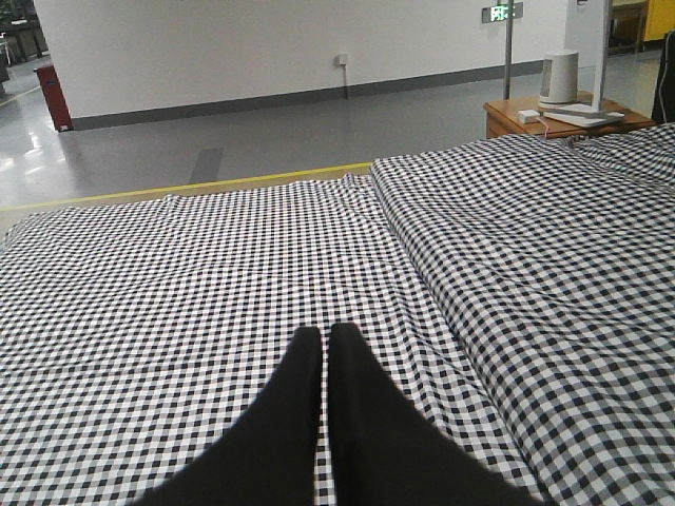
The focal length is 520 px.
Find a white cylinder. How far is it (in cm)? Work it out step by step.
Position in the image: (561, 63)
Opposite edges: (558, 105), (560, 51)
Size in the image = √((560 − 558)² + (105 − 51)²) = 54 px
Real size ≈ 18.0 cm
Depth = focal length × real size / size in the image = 520 × 18.0 / 54 = 173.3 cm
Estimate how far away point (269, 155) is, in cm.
338.1
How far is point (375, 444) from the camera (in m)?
0.08
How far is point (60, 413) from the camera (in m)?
0.75
